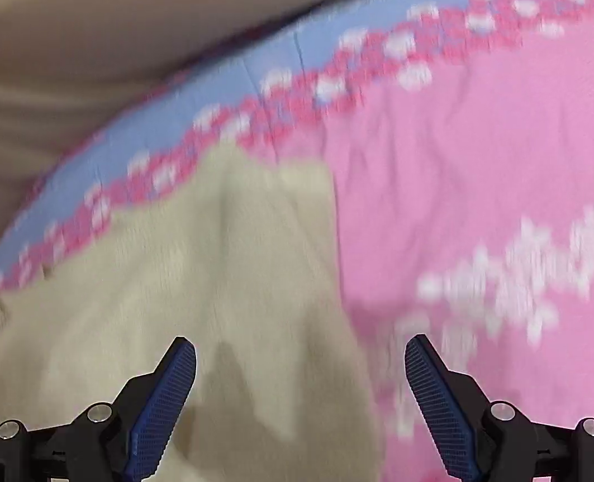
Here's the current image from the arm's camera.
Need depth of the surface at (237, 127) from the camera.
Looks like 34.7 cm.
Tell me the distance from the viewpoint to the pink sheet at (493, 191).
The depth is 19.7 cm.
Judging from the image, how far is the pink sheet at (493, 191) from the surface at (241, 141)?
The distance is about 23.3 cm.
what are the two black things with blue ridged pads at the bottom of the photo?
gripper fingers
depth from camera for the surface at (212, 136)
35.7 cm or so.
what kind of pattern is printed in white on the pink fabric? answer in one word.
floral
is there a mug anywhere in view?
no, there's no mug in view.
